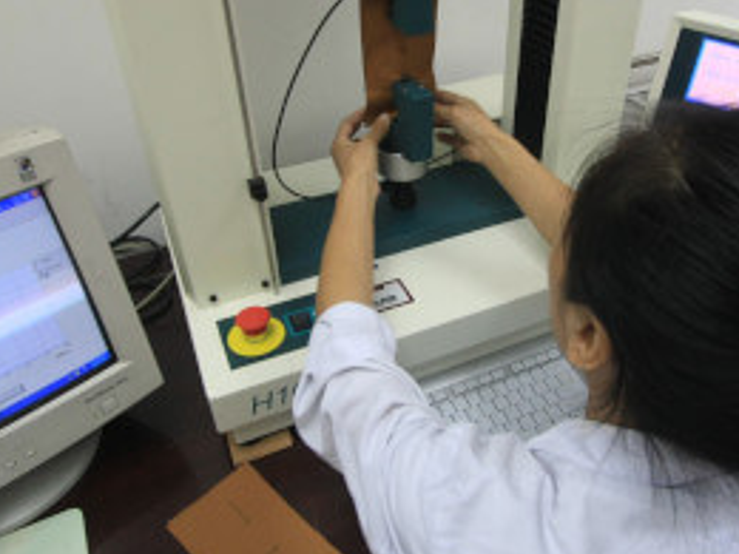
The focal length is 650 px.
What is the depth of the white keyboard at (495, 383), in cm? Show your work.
Edges: (442, 416), (570, 366)
Real size ≈ 16.4 cm
Size in the image = √((570 − 442)² + (416 − 366)²) = 137 px
Depth = focal length × real size ÷ size in the image = 650 × 16.4 ÷ 137 = 77.8 cm
